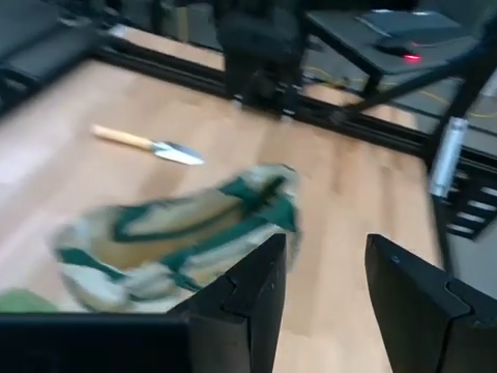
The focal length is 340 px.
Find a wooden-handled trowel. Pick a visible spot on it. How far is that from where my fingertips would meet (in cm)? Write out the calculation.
Where the fingertips would meet: pixel (325, 248), depth ≈ 11.0 cm
Wooden-handled trowel: pixel (148, 145), depth ≈ 55.0 cm
Ahead = object depth - fingertip depth = 55.0 - 11.0 = 44.0 cm
Right of the fingertips ≈ -25.0 cm
Down from the fingertips ≈ -9.2 cm
Straight-line distance = √(ahead² + right² + down²) = √(44.0² + (-25.0)² + (-9.2)²) = 51.4 cm
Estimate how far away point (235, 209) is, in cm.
35.0
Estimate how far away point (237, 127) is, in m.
0.654
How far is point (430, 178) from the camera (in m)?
0.692
